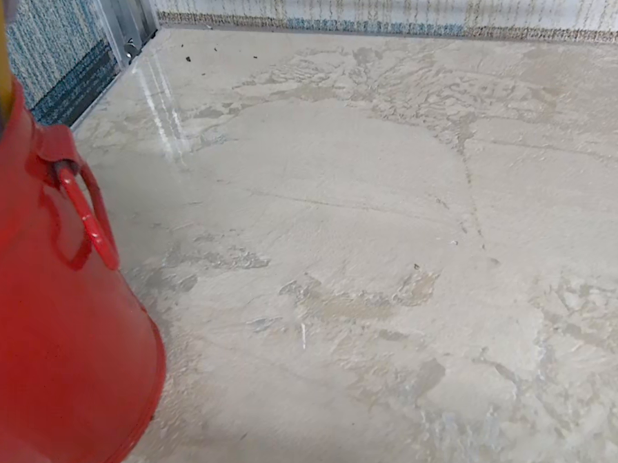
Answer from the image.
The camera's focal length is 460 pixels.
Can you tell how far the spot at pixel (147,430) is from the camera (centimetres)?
18.2
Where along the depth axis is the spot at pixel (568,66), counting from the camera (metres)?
0.326
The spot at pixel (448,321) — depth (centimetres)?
20.0
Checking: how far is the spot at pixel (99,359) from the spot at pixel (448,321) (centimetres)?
13.8
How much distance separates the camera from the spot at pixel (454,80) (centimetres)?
32.7
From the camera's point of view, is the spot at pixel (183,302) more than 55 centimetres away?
No
